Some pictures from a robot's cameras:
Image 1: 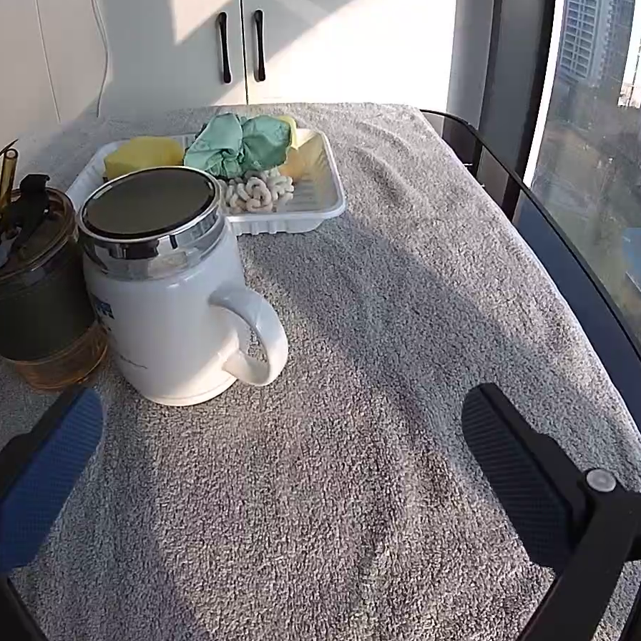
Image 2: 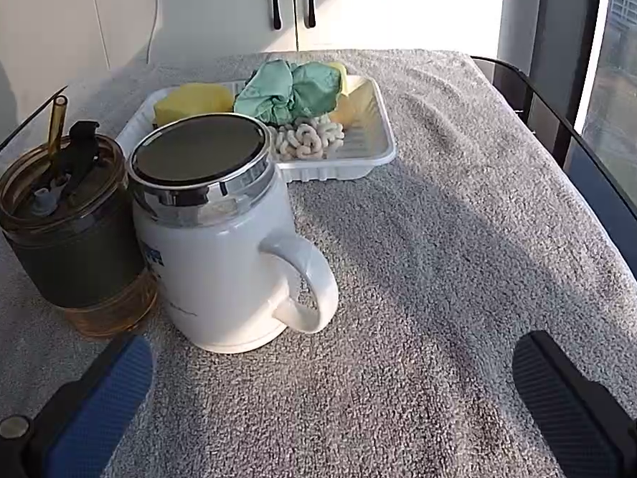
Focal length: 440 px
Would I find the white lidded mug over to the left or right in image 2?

left

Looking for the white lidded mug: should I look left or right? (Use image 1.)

left

